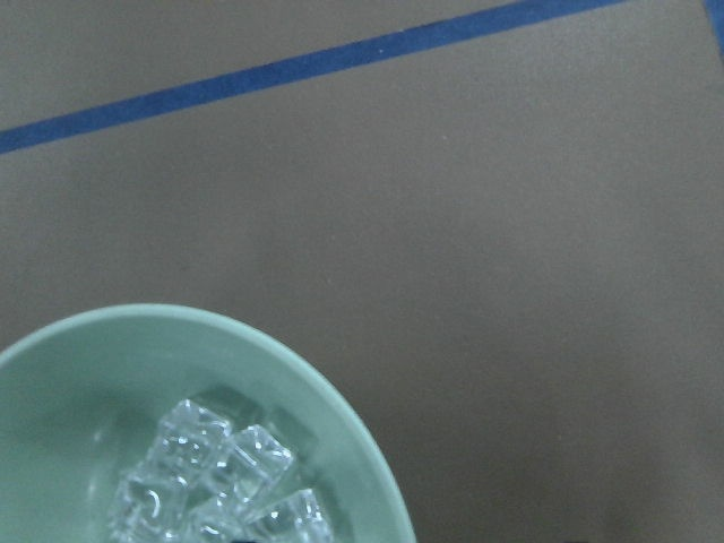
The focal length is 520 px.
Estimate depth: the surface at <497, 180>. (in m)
The range from the camera to the surface at <497, 180> is 0.178 m.
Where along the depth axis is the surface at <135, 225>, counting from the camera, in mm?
From the viewpoint of this photo, the surface at <135, 225> is 197 mm away.
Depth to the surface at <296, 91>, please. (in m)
The surface at <296, 91> has a depth from the camera of 0.195 m.
